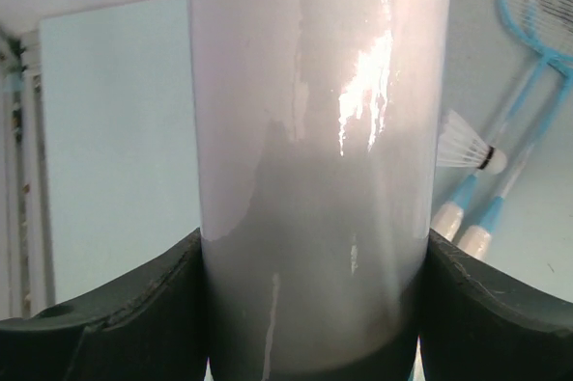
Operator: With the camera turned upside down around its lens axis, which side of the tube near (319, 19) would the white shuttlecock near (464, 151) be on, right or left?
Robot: left
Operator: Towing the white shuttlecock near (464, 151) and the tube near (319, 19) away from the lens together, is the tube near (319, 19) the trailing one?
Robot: yes
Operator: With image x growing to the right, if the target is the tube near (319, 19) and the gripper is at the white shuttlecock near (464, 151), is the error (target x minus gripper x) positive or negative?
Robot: negative
